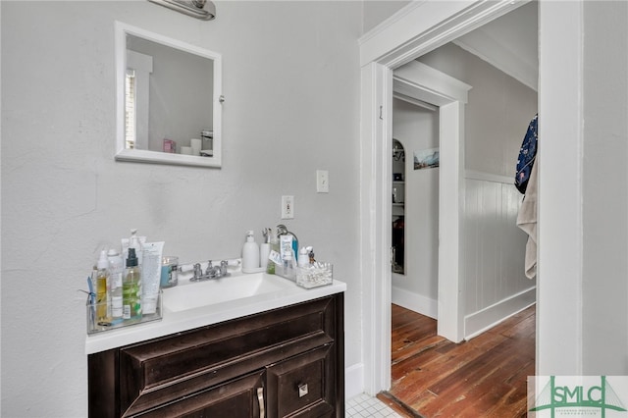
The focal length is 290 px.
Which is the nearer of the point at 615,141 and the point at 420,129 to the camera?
the point at 615,141

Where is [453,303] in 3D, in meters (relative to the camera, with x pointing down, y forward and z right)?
(0.76, 2.34, 1.12)

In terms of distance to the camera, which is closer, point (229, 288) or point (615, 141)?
point (615, 141)

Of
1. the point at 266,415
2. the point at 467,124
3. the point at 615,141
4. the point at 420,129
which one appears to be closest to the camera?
the point at 615,141

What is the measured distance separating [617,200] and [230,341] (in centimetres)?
118

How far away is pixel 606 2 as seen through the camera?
82 centimetres

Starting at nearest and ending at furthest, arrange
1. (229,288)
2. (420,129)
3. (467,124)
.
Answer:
(229,288) → (467,124) → (420,129)

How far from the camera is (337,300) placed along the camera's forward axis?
3.79 feet

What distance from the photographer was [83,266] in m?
1.02

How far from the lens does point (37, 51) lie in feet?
3.08

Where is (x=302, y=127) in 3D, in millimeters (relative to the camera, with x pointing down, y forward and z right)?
(-432, 1538, -60)

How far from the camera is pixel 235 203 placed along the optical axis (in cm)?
133

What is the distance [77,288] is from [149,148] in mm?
553

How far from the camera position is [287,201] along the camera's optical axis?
148 cm

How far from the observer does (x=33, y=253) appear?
94cm

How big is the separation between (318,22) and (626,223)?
1.56 meters

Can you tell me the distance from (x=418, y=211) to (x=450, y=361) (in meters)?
1.45

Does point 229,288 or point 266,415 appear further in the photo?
point 229,288

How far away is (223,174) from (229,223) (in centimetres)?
22

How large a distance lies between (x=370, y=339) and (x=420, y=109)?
7.53 feet

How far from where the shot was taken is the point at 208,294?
1.16 metres

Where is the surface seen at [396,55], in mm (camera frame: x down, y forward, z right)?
(-823, 1562, 444)

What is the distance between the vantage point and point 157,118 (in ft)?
3.70
